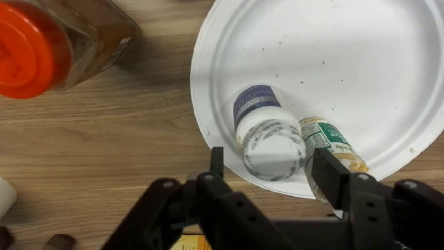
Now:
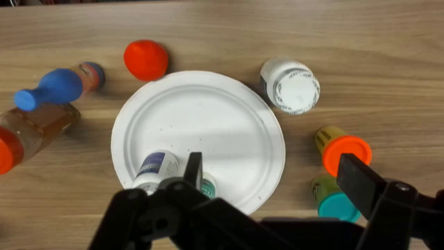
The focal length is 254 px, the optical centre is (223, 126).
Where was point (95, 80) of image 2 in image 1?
out of view
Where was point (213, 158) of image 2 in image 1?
[336, 95]
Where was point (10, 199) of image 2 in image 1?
[44, 167]
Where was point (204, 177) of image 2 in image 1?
[325, 123]
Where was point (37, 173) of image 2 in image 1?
[79, 129]
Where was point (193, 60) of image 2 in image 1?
out of view
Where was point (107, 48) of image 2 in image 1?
out of view
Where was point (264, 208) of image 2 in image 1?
[399, 169]
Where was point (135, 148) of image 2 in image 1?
[222, 82]
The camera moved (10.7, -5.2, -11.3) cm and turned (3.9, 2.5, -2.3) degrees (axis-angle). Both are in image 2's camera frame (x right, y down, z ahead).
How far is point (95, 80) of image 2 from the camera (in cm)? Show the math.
Same point in image 1: out of view, so can't triangulate
Depth ~ 28.4 cm
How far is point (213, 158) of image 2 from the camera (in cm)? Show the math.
Same point in image 1: (336, 95)
Lens distortion: small
Without the rotation = (336, 95) rotated by (-3.9, -2.5, 2.3) degrees = (323, 117)
Parallax in x = 323 - 213 = 110 px
Pixels from centre = 323 - 223 = 100 px
Depth = (focal length * move right - pixels from centre * move ahead) / parallax = (254 * 10.7 - 100 * (-11.3)) / 110 = (2717.8 - (-1130)) / 110 = 3847.8 / 110 = 35.0 cm
